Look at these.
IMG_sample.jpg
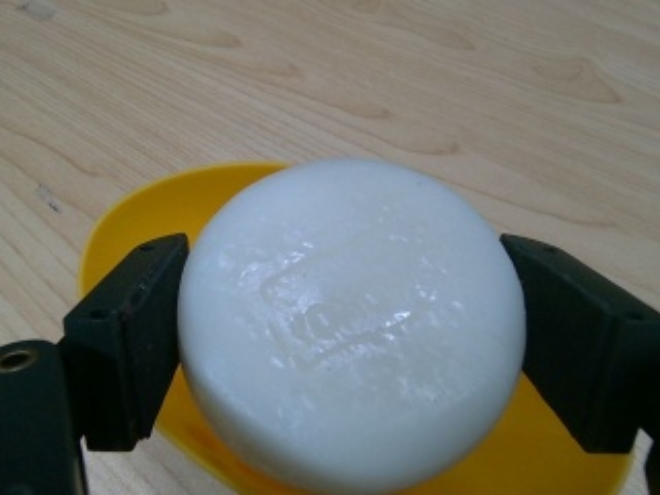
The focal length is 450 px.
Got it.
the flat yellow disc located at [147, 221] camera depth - 4.6 inches.
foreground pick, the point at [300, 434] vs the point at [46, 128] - The point at [300, 434].
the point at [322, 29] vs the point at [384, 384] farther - The point at [322, 29].
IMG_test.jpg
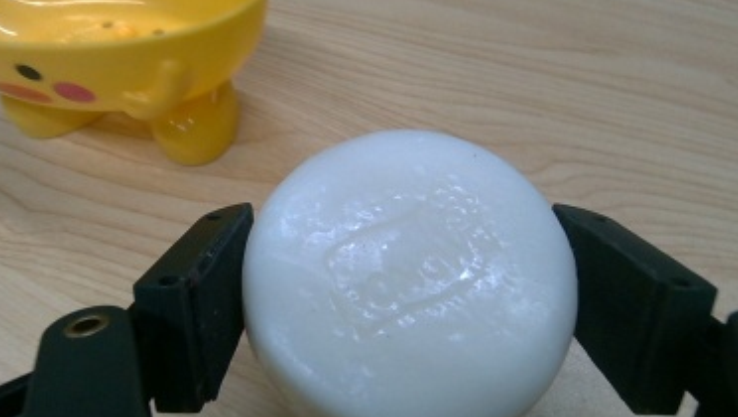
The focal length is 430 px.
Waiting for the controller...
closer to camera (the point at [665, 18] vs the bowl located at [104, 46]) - The bowl located at [104, 46].
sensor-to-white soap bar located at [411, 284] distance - 2.8 inches.
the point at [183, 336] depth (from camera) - 2.6 inches.
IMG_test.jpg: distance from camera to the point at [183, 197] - 5.8 inches.
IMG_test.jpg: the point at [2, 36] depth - 5.9 inches.
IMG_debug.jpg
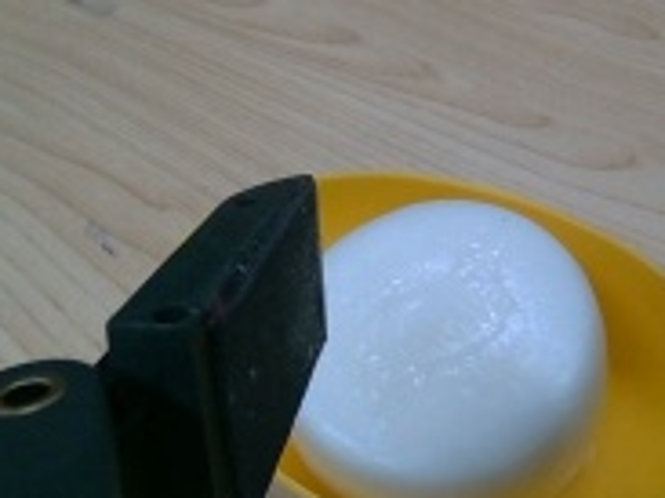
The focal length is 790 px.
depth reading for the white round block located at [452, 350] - 5.8 inches.
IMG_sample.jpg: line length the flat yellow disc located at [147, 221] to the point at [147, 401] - 2.3 inches.
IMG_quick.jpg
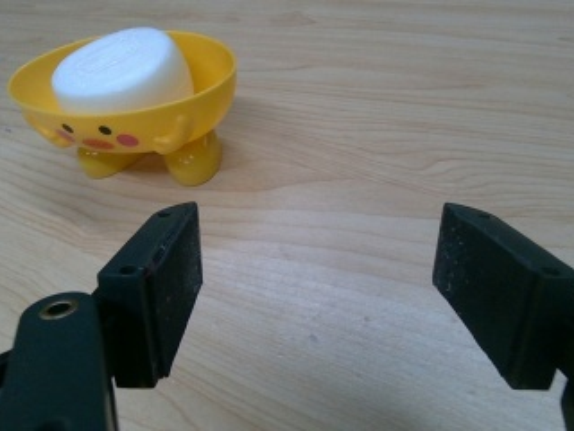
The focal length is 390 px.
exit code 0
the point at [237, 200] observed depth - 8.1 inches.
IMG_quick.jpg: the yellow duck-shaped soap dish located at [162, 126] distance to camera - 7.0 inches.
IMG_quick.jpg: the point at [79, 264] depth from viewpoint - 7.6 inches.
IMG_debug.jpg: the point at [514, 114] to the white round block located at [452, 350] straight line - 5.3 inches.
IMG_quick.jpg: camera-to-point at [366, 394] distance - 5.5 inches.
